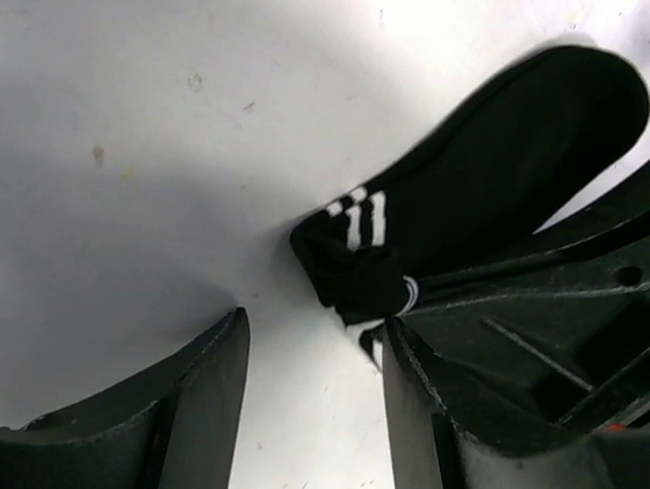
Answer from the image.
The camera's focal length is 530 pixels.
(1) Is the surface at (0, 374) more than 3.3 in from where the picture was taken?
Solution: yes
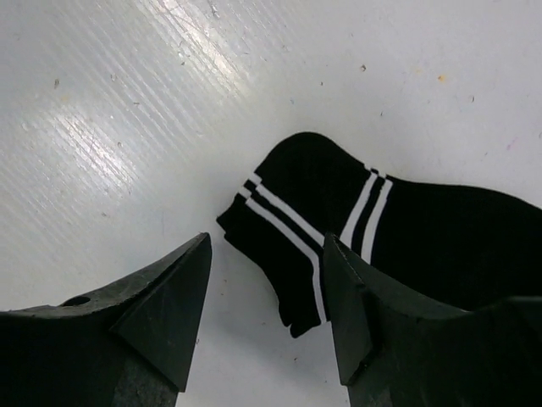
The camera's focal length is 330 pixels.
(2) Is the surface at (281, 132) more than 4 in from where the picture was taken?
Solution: yes
